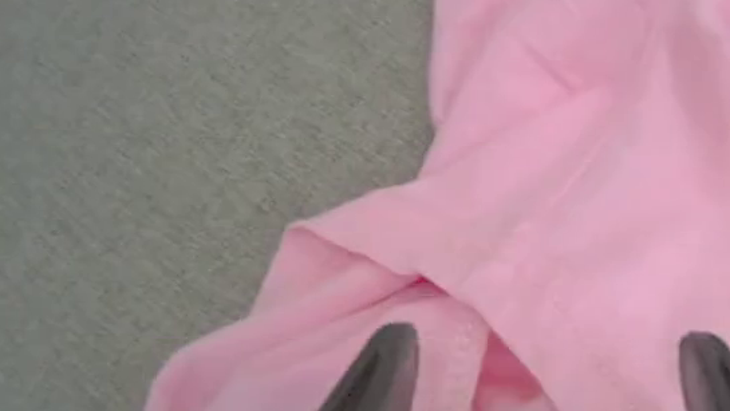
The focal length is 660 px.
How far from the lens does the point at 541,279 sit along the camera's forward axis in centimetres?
12.2

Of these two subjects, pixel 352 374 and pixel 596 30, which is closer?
pixel 352 374

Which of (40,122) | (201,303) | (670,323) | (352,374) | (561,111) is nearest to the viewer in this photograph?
(352,374)

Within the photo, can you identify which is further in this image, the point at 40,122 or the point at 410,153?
the point at 40,122

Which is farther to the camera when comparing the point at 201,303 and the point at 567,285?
the point at 201,303

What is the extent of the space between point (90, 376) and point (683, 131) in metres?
0.144

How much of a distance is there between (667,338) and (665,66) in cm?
5.6

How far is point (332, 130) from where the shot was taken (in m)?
0.180

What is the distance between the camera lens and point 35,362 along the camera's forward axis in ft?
0.569

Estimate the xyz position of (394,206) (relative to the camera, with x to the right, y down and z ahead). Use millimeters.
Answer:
(7, 0, 147)

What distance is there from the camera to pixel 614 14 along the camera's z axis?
0.467 feet

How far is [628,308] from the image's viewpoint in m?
0.117

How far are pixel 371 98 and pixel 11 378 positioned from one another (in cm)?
10.9

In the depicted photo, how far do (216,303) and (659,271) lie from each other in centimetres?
10.3

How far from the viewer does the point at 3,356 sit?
0.176 m

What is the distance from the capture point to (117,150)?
0.190 m

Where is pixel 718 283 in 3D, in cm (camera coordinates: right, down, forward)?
(6.7, 1.4, 11.6)

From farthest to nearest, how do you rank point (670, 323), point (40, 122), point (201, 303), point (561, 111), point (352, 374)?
point (40, 122) > point (201, 303) > point (561, 111) > point (670, 323) > point (352, 374)

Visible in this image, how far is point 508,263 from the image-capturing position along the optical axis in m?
0.125

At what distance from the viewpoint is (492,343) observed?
127 mm

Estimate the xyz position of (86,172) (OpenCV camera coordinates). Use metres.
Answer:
(-0.068, -0.008, 0.190)

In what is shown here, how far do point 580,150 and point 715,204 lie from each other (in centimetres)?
3.0

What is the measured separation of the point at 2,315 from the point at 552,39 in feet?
0.481
